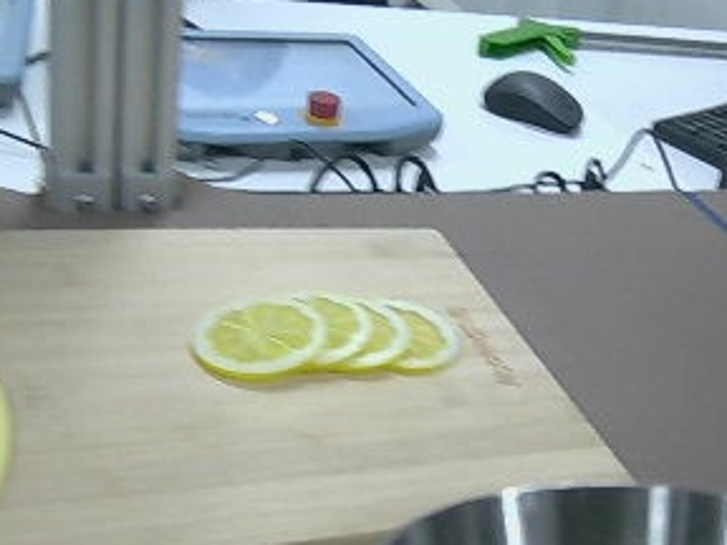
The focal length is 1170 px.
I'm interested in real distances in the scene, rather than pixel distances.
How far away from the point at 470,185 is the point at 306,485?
60.8 cm

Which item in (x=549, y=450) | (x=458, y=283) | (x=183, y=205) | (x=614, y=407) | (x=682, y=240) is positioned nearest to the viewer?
(x=549, y=450)

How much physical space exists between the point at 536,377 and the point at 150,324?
178 mm

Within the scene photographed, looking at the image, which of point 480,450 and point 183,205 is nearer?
point 480,450

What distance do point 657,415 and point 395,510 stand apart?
18.0 cm

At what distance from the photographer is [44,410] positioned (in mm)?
475

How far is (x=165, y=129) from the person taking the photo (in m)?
0.639

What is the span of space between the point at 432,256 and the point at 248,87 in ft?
1.534

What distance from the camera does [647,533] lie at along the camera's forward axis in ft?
0.420

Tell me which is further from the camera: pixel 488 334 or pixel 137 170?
pixel 137 170

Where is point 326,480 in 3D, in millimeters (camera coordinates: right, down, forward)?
(-14, 82, 463)

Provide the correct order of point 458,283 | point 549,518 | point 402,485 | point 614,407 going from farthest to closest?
point 458,283 → point 614,407 → point 402,485 → point 549,518

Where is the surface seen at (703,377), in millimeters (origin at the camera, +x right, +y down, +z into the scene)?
(181, 56, 610)

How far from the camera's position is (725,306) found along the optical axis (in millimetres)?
685

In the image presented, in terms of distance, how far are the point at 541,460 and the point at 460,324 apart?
0.108m

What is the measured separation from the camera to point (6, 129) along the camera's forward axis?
3.193 feet

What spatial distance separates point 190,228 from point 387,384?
0.566ft

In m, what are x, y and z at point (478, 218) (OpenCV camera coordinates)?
(0.072, -0.034, 0.737)

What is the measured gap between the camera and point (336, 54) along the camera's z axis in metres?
1.173

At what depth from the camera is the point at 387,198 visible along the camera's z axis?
0.737 m

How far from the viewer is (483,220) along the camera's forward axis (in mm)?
735

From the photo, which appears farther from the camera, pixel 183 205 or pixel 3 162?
pixel 3 162

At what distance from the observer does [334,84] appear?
110.2 centimetres
